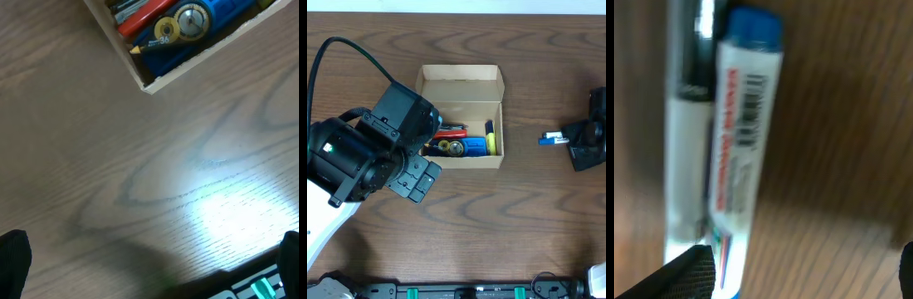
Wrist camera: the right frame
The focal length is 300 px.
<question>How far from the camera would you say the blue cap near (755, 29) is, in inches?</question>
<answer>3.0 inches.</answer>
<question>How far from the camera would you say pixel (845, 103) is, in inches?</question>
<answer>3.4 inches.</answer>
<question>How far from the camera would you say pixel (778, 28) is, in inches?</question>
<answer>3.1 inches.</answer>
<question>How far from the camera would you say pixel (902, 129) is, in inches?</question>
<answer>3.2 inches.</answer>
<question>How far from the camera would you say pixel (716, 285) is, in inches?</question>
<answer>4.3 inches.</answer>
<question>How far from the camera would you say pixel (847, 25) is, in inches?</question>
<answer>3.1 inches.</answer>
